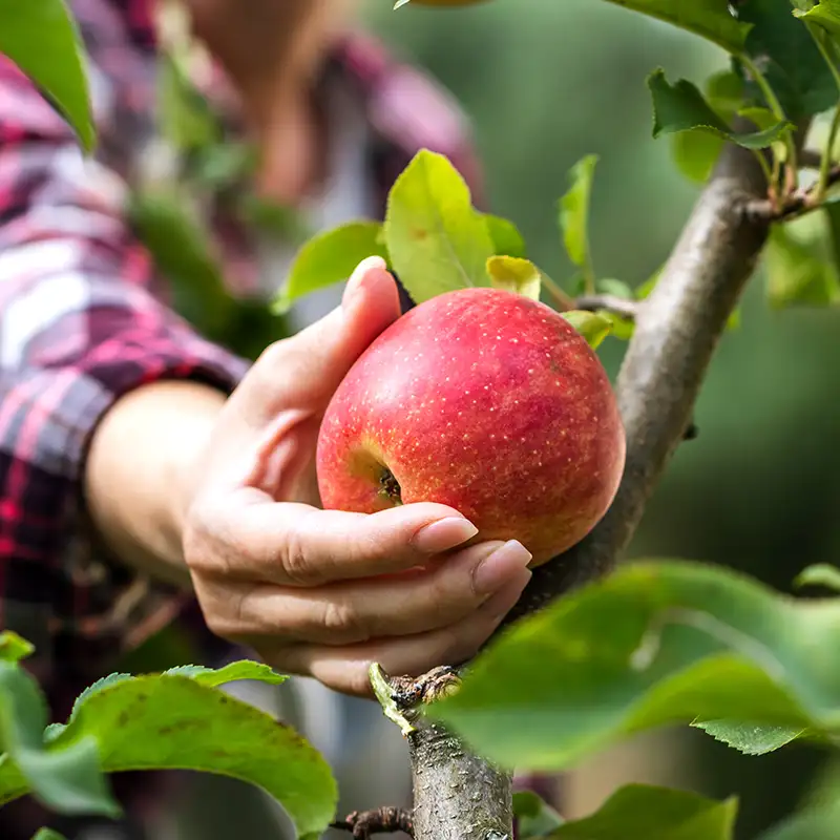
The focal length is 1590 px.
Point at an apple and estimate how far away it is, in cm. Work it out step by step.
Position in the image: (478, 422)
Edge pixels: (331, 401), (623, 441)
Size in the image = sqrt((623 - 331)**2 + (441 - 401)**2) = 295 px
Physical size ~ 7.6 cm
Depth = focal length * physical size / size in the image = 1590 * 7.6 / 295 = 41.0 cm
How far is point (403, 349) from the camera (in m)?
0.419
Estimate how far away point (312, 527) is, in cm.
43.0
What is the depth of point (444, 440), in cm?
40.5
